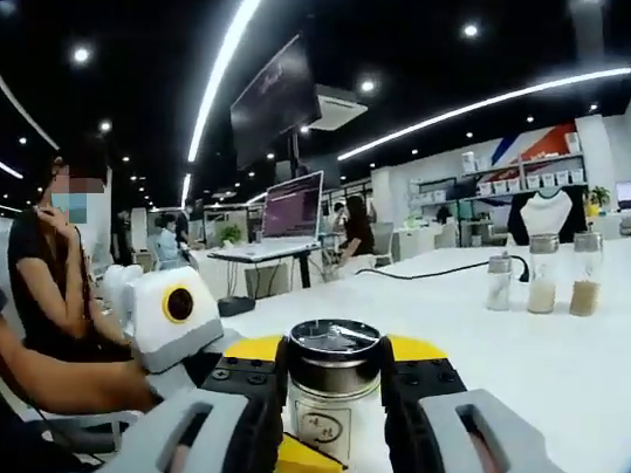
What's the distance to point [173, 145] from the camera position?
4.035 m
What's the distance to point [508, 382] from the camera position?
0.151 m
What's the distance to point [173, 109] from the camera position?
2.913 m
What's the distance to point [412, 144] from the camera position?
5.156 m
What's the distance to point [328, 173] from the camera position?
2.121 m
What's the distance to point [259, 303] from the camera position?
0.569 m
